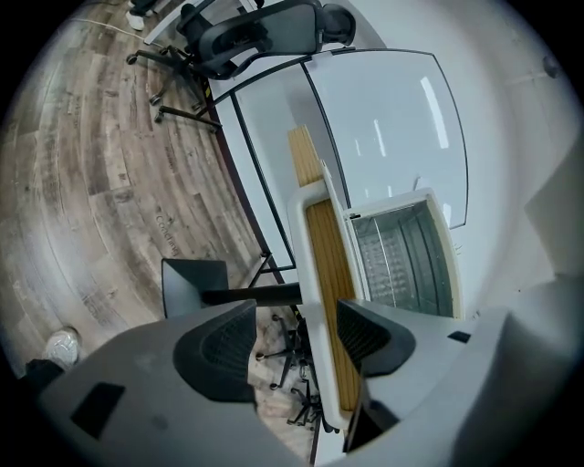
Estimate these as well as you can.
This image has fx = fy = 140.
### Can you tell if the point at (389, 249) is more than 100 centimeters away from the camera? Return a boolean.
false

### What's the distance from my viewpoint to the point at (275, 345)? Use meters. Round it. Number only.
1.02

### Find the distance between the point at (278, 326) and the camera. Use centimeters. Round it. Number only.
117

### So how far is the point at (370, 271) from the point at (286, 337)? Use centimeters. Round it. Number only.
123

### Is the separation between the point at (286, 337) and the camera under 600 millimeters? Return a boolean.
false

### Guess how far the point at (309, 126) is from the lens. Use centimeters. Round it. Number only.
82

